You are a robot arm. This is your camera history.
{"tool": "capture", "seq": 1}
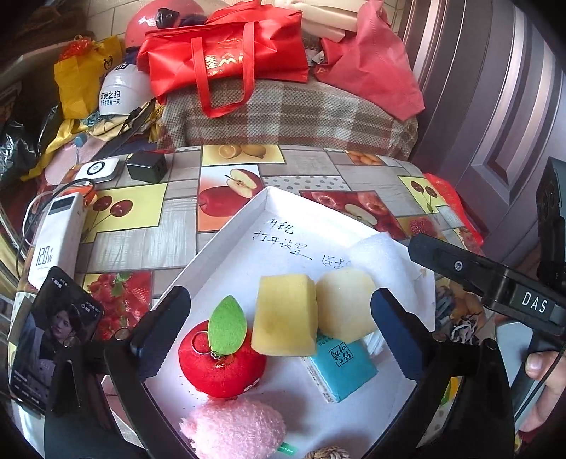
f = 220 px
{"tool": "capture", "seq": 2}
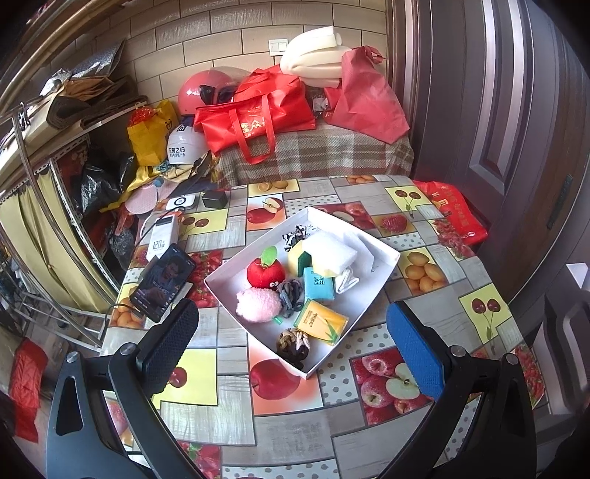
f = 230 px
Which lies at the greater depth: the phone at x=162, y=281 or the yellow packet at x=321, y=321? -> The phone.
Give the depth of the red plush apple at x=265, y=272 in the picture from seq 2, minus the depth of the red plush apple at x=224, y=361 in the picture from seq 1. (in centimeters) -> 26.8 centimeters.
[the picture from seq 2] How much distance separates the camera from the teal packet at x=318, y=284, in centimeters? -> 39.1 centimeters.
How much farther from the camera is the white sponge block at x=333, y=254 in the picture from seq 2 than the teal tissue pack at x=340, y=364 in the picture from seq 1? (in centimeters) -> 22.3 centimeters.
